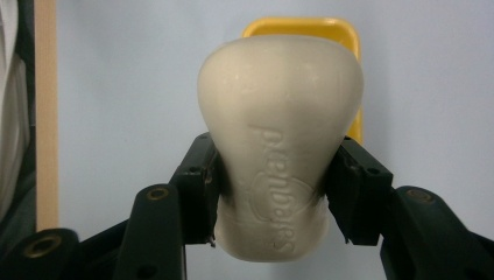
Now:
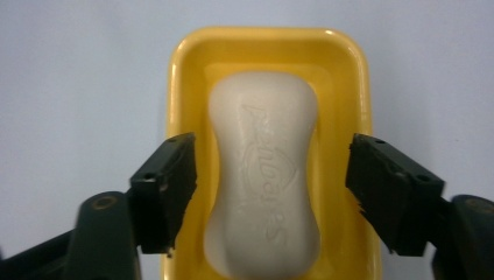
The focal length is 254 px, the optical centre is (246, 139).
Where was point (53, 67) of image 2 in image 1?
[150, 43]
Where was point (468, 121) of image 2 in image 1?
[425, 78]
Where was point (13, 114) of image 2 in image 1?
[127, 76]
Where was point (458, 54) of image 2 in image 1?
[422, 32]
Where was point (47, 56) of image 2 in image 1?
[145, 35]
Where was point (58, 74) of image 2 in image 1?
[154, 47]
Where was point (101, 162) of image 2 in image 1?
[188, 106]
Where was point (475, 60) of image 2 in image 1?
[433, 36]
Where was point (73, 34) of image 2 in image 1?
[162, 19]
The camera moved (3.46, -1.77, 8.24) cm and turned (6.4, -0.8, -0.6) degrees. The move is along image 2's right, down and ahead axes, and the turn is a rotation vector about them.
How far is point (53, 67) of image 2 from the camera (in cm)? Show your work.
Same point in image 1: (150, 43)
Lens distortion: small
With the camera's turn undone = (150, 43) rotated by (-6.4, 0.8, 0.6) degrees = (158, 74)
Parallax in x = 158 - 53 = 105 px
Pixels from centre = 158 - 246 = -88 px
Depth = (focal length · move right - pixels from centre · move ahead) / parallax = (254 · 3.46 - (-88) · 8.24) / 105 = (878.84 - (-725.12)) / 105 = 1603.96 / 105 = 15.3 cm
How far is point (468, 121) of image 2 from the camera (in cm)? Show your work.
Same point in image 1: (425, 78)
Lens distortion: small
With the camera's turn undone = (425, 78) rotated by (-6.4, 0.8, 0.6) degrees = (427, 109)
Parallax in x = 427 - 468 = -41 px
Pixels from centre = 427 - 246 = 181 px
Depth = (focal length · move right - pixels from centre · move ahead) / parallax = (254 · 3.46 - 181 · 8.24) / (-41) = (878.84 - 1491.44) / (-41) = -612.6 / (-41) = 14.9 cm
